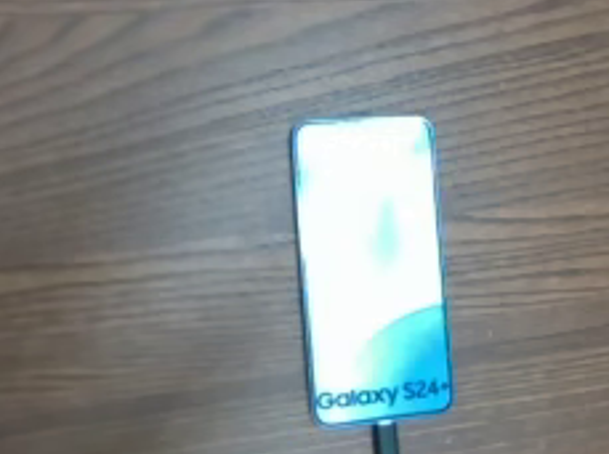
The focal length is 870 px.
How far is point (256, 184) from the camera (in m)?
0.448
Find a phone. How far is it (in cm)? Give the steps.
Location: (365, 160)
Opposite edges: (361, 117), (383, 421)
Apparent span = √((383 - 361)² + (421 - 117)²) = 305 px
Real span ≈ 15.9 cm
Depth = focal length · real span / apparent span = 870 · 15.9 / 305 = 45.4 cm
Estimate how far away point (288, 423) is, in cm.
44.3
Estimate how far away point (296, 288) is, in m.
0.449
